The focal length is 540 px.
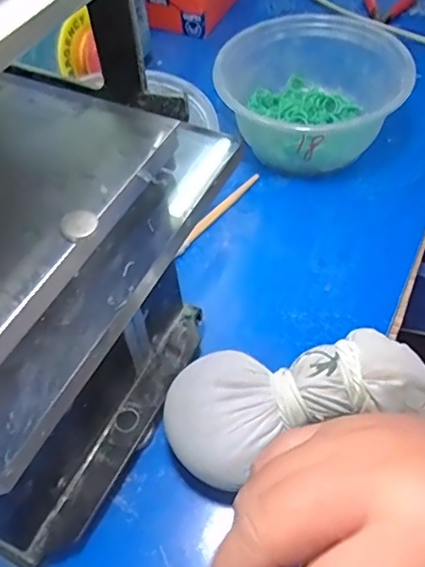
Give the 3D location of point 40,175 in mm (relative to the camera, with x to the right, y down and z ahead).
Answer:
(-60, -38, 190)

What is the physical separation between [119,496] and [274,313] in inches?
5.39

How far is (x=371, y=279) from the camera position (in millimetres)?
341

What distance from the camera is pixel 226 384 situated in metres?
0.252

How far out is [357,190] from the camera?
1.266 ft

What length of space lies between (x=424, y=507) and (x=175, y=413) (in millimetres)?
139

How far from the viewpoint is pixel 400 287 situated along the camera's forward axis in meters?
0.338

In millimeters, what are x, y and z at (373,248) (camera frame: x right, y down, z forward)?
(107, -23, 357)

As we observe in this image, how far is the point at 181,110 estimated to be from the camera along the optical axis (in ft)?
0.660

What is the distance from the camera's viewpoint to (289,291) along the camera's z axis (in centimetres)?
34.0

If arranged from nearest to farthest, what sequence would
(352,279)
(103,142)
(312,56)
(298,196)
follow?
(103,142)
(352,279)
(298,196)
(312,56)

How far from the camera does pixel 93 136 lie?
0.203 metres

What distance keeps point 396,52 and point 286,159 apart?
0.108 m

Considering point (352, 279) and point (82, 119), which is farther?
point (352, 279)

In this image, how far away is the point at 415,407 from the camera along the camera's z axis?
26.6 cm

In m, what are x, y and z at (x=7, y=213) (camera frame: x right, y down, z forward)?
(-0.067, -0.023, 0.179)

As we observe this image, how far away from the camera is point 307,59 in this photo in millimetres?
449

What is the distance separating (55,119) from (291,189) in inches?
8.54

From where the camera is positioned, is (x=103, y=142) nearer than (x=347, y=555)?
No

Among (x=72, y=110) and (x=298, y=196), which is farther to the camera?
(x=298, y=196)

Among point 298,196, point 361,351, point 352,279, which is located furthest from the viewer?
point 298,196

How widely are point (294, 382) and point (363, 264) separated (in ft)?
0.405

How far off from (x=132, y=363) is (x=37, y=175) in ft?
0.394
